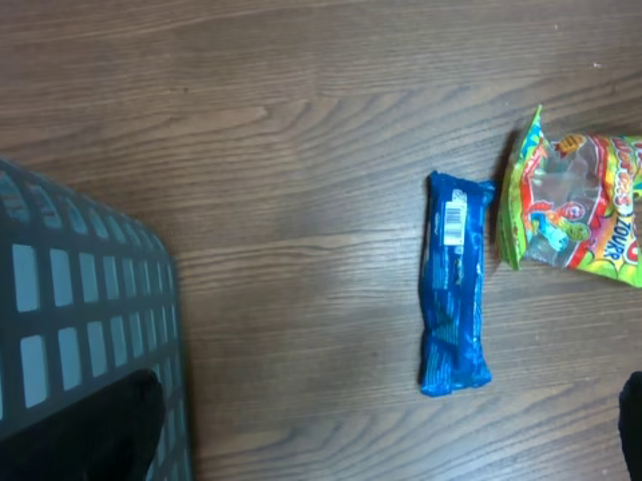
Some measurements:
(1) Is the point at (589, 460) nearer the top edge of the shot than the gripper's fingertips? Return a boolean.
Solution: false
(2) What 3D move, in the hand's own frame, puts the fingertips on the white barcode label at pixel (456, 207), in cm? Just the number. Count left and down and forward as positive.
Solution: -6.0, 6.4, 27.4
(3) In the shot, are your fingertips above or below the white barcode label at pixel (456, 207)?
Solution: below
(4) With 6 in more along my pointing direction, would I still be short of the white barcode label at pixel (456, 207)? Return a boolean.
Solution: true
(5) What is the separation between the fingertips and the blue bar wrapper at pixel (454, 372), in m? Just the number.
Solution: 0.289
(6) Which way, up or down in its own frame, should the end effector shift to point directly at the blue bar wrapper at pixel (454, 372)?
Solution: down
